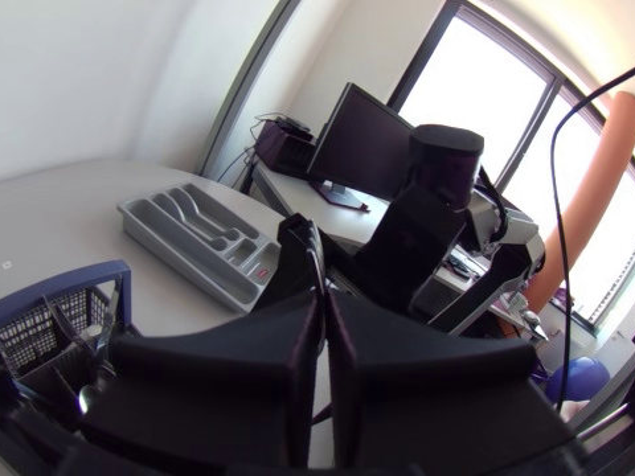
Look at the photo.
The spot at x=294, y=159 lies at roughly 145 cm from the camera.
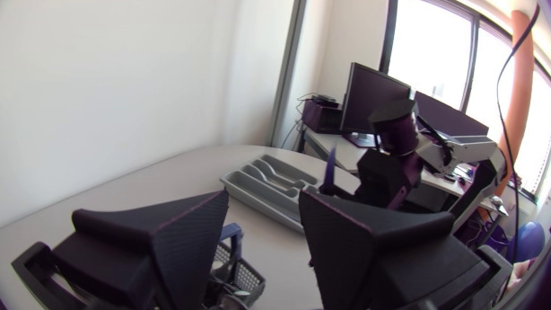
The spot at x=356, y=43 lies at roughly 183 cm from the camera.
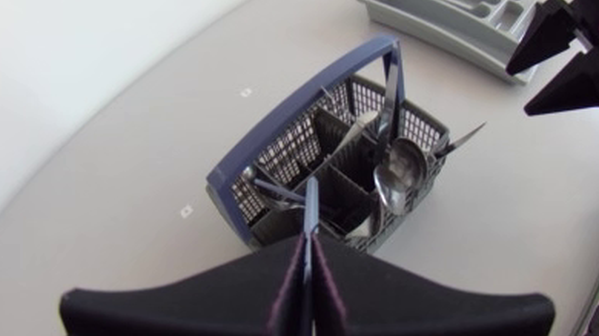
The spot at x=400, y=260 lies at roughly 39 cm from the camera.
